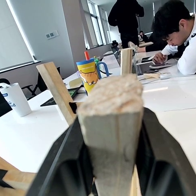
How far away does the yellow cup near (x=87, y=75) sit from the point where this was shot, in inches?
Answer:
22.5 in
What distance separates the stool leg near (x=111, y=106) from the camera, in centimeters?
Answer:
6.0 cm
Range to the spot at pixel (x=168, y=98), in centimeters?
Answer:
47.1 cm
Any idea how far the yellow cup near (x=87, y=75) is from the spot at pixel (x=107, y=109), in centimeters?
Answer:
52.6 cm
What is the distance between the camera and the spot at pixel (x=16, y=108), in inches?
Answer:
28.3 in
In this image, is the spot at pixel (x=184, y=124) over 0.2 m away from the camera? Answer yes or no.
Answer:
Yes
